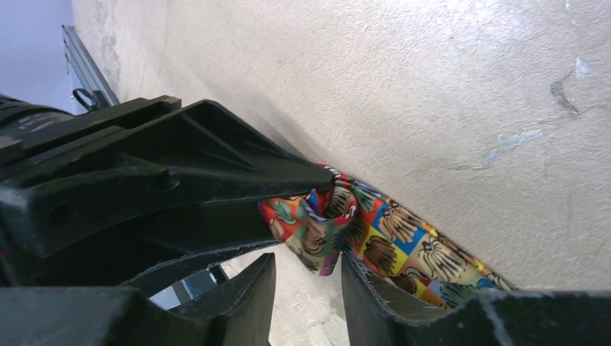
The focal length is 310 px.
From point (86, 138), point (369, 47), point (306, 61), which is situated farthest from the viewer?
point (306, 61)

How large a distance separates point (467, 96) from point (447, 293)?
0.08 metres

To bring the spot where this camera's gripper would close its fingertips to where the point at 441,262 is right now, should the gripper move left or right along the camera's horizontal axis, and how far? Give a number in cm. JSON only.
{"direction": "right", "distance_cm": 5.6}

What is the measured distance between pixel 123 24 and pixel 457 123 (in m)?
0.41

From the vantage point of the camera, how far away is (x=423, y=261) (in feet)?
0.44

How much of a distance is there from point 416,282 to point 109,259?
13.3 centimetres

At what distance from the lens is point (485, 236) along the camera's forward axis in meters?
0.12

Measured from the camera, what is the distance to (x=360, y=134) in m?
0.15

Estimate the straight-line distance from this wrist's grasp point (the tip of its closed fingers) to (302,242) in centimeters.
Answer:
0.6

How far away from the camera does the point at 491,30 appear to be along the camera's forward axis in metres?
0.10

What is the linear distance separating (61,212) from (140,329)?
0.259 ft

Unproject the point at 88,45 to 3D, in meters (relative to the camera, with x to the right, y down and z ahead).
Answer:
(-0.369, -0.218, 0.514)

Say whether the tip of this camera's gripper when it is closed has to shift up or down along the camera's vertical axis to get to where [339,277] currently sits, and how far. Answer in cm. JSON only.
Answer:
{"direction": "down", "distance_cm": 2.2}

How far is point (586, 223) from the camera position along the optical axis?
0.10m

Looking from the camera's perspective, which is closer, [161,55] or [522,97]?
[522,97]

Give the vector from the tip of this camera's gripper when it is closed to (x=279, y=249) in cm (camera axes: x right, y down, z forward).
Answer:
(-2.0, 1.5, 7.5)

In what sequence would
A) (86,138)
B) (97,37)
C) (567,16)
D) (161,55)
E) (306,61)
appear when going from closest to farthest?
(567,16) → (86,138) → (306,61) → (161,55) → (97,37)

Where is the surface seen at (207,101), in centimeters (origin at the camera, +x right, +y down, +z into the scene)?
(-5.4, -3.9, 16.1)

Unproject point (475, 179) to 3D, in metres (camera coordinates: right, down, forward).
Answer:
(0.062, 0.001, 0.117)

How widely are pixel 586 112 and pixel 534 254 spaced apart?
0.05 metres

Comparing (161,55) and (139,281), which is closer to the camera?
(139,281)

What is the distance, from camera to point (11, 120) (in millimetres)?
130

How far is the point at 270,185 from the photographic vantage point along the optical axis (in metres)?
0.14

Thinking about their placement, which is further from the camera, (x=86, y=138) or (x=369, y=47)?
(x=369, y=47)

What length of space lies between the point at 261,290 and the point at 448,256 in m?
0.08

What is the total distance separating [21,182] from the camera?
89 mm

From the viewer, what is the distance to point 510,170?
0.354 ft
